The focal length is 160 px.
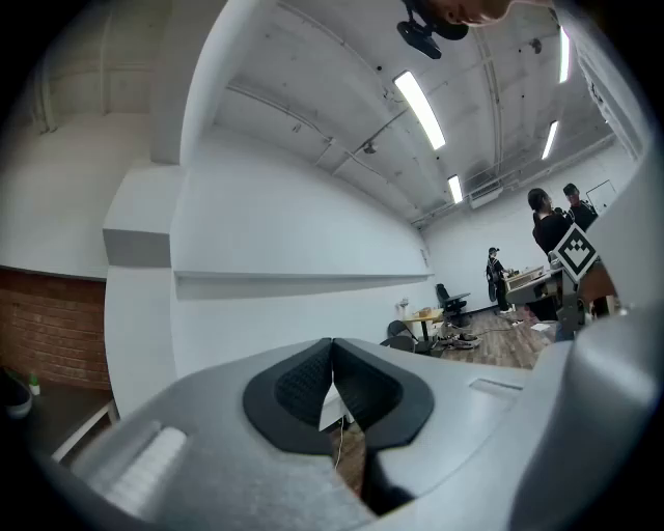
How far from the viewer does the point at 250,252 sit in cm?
104.3

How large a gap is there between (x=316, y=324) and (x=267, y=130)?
219.1cm

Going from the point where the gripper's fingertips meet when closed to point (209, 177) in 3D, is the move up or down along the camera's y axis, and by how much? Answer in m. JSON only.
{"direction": "up", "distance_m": 0.731}

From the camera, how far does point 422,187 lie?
320.6cm

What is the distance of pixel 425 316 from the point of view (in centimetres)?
213.5

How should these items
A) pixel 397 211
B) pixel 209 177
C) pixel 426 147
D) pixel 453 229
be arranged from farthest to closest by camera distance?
1. pixel 453 229
2. pixel 397 211
3. pixel 426 147
4. pixel 209 177

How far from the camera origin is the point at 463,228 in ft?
13.295

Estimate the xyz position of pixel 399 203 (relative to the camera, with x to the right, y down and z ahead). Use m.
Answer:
(1.632, -1.397, 3.414)

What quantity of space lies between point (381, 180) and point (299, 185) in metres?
1.729

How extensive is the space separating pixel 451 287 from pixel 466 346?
9.313 ft

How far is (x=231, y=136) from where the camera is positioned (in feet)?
4.013

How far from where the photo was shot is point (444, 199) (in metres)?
3.732

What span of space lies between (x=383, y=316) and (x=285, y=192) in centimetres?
202.8

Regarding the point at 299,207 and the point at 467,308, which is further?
the point at 467,308

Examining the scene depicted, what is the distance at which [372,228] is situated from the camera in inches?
97.09

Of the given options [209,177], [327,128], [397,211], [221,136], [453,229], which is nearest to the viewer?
[209,177]

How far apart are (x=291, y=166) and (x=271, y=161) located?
259mm

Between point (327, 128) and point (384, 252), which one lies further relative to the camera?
point (384, 252)

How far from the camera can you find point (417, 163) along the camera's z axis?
2.532 meters

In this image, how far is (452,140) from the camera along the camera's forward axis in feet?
6.876

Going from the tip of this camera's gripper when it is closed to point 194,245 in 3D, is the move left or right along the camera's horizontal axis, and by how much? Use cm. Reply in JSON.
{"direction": "left", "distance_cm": 87.2}

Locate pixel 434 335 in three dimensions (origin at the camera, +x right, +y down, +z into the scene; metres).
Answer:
(1.967, 1.407, 2.511)

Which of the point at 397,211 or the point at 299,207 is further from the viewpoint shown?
the point at 397,211

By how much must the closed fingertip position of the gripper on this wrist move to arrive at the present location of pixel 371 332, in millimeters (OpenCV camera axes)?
(504, 836, 1731)

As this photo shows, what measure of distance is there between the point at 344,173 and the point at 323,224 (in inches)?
49.91

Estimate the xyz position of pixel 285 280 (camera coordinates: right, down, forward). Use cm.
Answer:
(-40.0, 16.1, 133.3)

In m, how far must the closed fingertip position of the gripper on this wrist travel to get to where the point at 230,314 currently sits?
1.147
